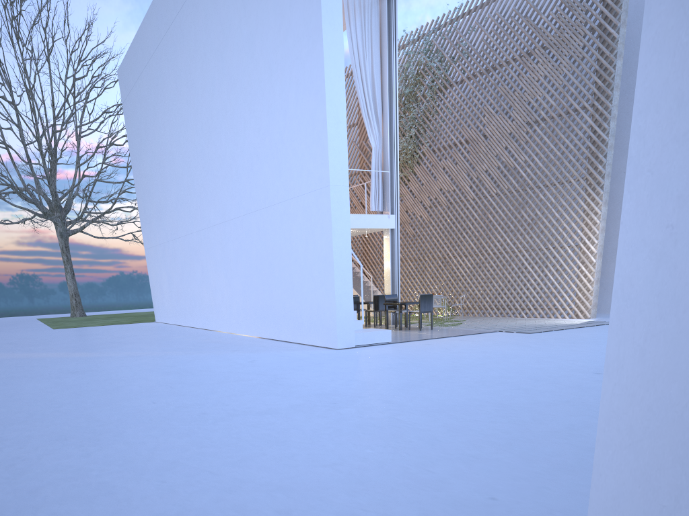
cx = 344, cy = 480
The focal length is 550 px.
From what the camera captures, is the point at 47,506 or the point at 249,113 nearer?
the point at 47,506

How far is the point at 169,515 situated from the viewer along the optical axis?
1561 millimetres

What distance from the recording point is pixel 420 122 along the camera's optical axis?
8640mm

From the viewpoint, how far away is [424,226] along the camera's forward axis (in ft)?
29.8

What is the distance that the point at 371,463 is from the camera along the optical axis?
1921mm

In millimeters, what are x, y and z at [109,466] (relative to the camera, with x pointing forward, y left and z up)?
(2029, 862, 50)

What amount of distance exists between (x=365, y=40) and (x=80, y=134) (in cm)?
1168

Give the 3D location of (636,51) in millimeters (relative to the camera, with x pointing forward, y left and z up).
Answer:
(6996, -3694, 5427)

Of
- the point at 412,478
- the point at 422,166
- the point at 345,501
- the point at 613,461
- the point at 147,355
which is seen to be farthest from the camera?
the point at 422,166

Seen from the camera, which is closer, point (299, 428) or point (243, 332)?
point (299, 428)

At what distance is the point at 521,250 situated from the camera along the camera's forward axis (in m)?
7.84

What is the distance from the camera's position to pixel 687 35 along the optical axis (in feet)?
1.76

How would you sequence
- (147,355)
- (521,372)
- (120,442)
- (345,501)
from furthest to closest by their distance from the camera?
(147,355)
(521,372)
(120,442)
(345,501)

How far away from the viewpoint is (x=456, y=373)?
12.0ft

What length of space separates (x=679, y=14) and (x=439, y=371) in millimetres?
3255

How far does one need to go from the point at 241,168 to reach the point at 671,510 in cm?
679

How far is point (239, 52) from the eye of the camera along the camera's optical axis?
18.7 feet

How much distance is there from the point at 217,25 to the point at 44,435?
5.87 metres

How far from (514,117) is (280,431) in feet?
23.9

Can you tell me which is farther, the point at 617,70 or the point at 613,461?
the point at 617,70

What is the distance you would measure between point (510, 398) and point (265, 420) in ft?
4.09

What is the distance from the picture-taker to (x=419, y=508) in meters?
1.53

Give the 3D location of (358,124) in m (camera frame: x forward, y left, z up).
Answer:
(9.81, -0.24, 6.31)
